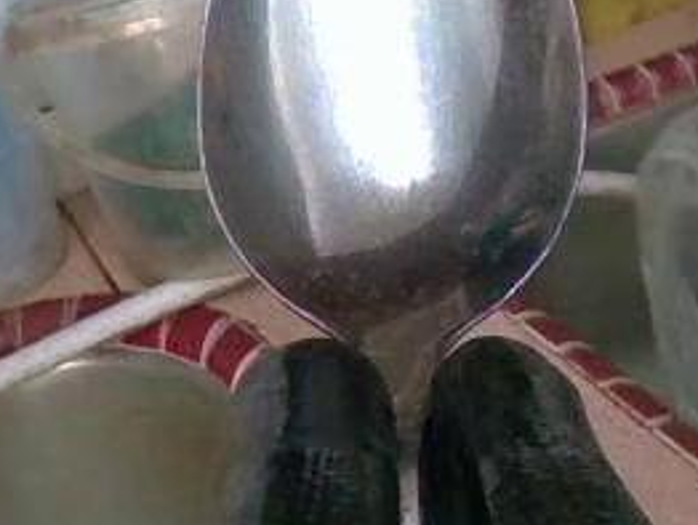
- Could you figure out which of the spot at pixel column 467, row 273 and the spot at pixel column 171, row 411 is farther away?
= spot at pixel column 171, row 411
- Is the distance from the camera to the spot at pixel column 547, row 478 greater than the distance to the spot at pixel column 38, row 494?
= No.
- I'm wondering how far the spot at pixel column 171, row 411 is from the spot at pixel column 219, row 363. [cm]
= 2.8
